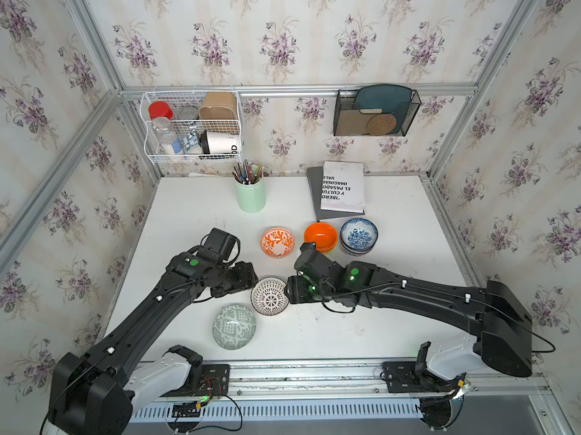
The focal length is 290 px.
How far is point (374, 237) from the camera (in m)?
0.942
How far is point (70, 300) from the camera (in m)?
0.768
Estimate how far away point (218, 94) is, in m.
0.943
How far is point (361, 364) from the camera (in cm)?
78.3
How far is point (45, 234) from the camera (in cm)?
70.8
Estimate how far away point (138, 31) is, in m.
0.846
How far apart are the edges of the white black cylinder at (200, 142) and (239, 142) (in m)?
0.124
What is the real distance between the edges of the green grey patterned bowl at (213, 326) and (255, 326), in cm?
11.8
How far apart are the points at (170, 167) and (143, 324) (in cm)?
90.4
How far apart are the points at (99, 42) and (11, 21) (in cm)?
24.2
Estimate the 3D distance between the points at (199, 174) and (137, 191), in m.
0.254
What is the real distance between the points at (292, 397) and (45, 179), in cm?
80.2
